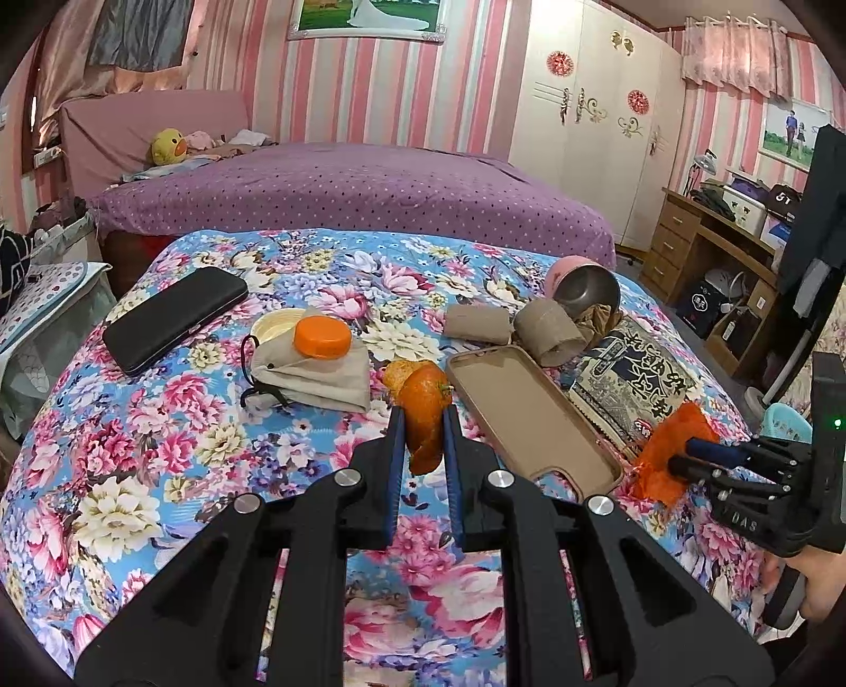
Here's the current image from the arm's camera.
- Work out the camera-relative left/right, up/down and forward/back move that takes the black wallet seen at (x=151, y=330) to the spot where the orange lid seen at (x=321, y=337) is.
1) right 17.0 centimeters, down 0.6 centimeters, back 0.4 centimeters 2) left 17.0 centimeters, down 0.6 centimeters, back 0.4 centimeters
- 1
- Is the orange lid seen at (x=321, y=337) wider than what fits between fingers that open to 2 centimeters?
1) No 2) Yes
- 2
